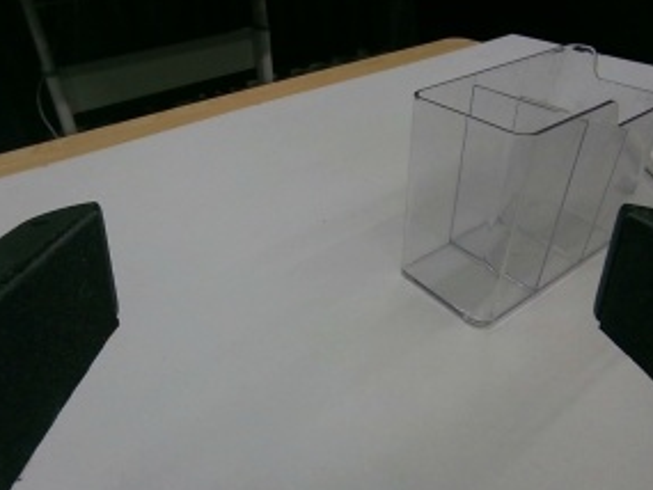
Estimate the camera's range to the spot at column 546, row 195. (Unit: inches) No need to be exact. 9 inches.
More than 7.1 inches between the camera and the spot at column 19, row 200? Yes.
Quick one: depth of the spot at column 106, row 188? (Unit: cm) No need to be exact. 38 centimetres.
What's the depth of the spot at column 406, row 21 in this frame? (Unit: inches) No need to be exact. 60 inches.
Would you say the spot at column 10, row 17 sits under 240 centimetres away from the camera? Yes.
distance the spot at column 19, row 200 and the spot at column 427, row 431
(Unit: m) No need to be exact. 0.34 metres.
